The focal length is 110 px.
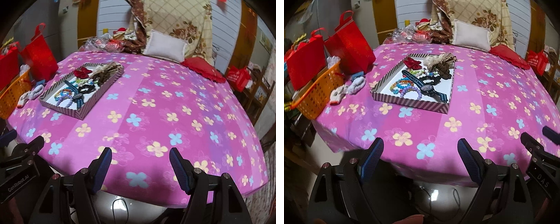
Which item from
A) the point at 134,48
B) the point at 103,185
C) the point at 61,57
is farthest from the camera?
the point at 61,57

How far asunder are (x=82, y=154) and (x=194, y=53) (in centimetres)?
130.7

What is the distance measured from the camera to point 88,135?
0.23 meters

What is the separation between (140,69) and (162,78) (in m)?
0.14

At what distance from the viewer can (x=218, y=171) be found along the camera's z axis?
0.20 m

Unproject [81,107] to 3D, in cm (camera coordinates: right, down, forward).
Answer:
(-14.4, -3.6, 23.7)

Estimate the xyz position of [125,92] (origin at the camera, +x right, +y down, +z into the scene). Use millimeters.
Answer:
(-45, -105, 361)

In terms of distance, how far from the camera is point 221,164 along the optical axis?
209 millimetres

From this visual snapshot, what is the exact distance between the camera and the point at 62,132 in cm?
22.4

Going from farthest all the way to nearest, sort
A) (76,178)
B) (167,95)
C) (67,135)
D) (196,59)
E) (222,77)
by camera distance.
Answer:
(196,59)
(222,77)
(167,95)
(67,135)
(76,178)

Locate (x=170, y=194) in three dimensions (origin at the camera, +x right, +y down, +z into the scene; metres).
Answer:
(0.062, 0.141, 0.164)

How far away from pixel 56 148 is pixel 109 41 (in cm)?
112.9

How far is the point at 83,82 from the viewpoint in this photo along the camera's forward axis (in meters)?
0.37

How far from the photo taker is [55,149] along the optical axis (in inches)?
7.51

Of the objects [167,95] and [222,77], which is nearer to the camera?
[167,95]

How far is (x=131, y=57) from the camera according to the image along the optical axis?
67.8 cm

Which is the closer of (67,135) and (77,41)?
(67,135)

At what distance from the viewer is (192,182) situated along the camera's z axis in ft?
0.20

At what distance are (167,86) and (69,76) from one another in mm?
450

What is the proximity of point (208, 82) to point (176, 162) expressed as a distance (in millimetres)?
737

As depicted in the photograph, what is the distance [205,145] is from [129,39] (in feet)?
3.64

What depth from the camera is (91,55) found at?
0.69 meters

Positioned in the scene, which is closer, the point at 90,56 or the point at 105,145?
the point at 105,145
